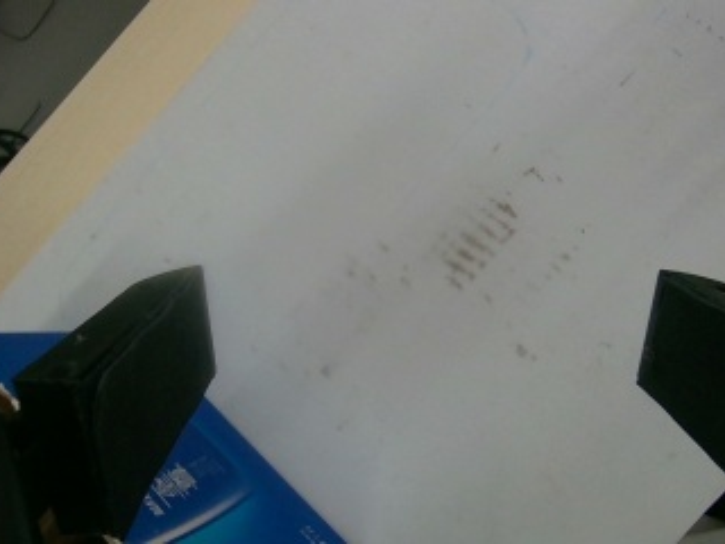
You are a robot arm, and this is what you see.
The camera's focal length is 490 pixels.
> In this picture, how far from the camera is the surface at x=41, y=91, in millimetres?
1213 millimetres
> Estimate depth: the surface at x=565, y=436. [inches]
13.5 inches
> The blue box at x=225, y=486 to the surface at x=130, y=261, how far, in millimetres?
200 millimetres
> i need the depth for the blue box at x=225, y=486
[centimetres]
30.3 centimetres
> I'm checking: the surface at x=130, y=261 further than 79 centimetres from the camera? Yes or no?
No
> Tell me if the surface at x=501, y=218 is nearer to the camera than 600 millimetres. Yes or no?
Yes
